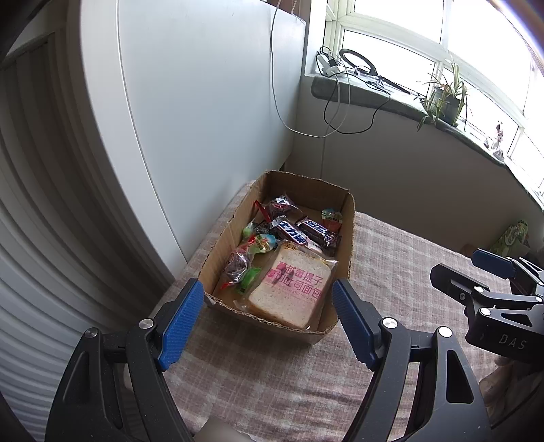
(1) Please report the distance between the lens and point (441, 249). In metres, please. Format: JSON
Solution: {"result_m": 0.350}
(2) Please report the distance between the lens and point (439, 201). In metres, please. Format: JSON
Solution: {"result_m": 0.627}
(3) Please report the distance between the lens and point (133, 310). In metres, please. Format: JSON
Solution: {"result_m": 0.371}
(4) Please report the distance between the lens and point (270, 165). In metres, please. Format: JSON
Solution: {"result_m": 0.604}
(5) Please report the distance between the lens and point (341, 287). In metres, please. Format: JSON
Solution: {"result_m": 0.099}
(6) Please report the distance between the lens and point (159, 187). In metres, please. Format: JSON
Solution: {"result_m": 0.221}
